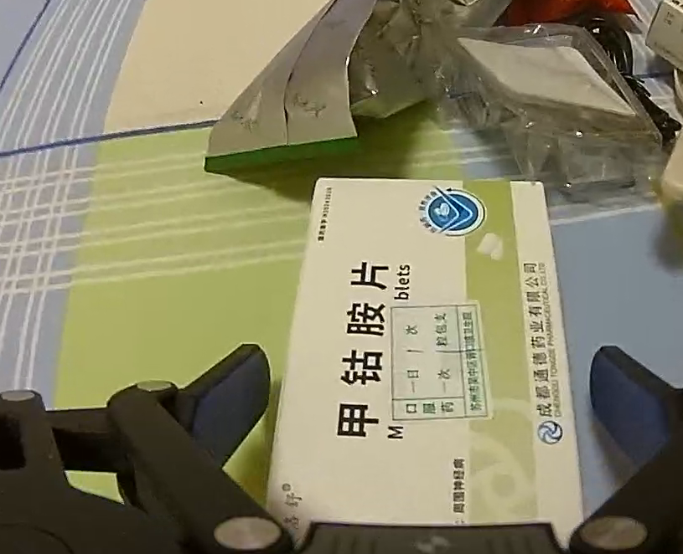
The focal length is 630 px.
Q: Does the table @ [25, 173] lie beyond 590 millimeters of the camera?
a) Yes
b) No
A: b
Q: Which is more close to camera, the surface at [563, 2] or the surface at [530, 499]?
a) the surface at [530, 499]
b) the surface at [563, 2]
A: a
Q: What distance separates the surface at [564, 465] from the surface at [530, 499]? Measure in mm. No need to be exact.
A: 11 millimeters
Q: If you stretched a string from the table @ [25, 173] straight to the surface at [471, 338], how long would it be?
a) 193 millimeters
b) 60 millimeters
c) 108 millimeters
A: a
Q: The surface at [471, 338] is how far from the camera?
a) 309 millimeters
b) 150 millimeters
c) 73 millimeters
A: b
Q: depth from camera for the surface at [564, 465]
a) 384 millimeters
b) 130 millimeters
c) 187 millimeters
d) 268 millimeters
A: b
